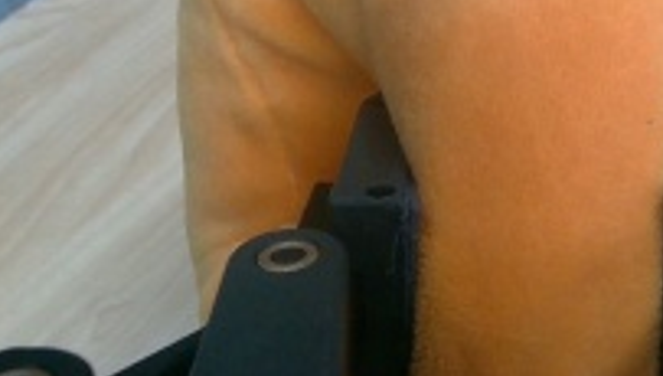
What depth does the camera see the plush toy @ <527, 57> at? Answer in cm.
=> ~8 cm
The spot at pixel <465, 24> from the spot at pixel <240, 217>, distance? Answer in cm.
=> ~6 cm
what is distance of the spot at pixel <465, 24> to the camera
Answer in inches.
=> ~3 in
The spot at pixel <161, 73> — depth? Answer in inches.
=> ~15 in
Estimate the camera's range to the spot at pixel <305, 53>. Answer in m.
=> ~0.11 m
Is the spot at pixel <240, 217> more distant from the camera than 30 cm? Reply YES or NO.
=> NO
